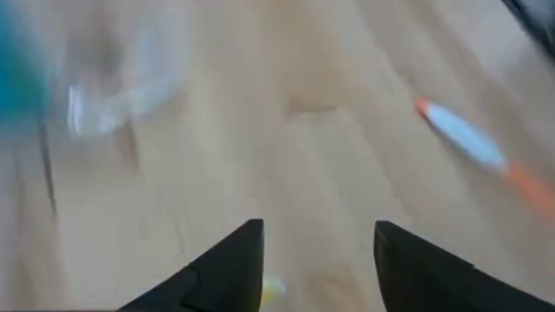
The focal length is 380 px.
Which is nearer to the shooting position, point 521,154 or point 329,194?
point 329,194

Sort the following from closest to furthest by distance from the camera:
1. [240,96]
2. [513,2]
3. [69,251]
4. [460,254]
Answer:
[69,251], [460,254], [240,96], [513,2]

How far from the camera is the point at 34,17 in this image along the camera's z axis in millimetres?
240

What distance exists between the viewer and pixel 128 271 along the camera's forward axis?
175mm

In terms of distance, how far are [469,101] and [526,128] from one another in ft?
0.143

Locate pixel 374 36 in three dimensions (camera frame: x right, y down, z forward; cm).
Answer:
(7.2, -8.9, 28.1)

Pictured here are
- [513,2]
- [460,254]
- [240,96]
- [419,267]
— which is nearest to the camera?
[419,267]

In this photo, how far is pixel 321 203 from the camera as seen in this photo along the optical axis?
0.207m

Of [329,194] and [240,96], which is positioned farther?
[240,96]

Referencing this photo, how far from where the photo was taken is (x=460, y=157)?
23.7 cm

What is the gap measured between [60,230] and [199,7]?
172mm

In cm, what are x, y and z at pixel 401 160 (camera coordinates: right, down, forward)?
(7.6, 0.3, 22.9)

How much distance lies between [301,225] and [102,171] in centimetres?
10.8

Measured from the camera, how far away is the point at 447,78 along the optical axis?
0.888 ft

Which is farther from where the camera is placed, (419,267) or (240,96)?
(240,96)

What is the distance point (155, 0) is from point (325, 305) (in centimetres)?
22.6

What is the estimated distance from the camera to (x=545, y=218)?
0.224 meters

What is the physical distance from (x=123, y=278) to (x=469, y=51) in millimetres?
284

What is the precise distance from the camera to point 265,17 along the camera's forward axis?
0.894 ft

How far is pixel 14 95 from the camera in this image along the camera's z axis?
0.195 metres

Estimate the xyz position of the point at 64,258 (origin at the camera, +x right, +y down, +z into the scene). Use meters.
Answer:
(-0.099, 0.047, 0.173)

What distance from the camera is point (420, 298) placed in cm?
7.6

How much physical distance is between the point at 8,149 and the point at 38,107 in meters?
0.028
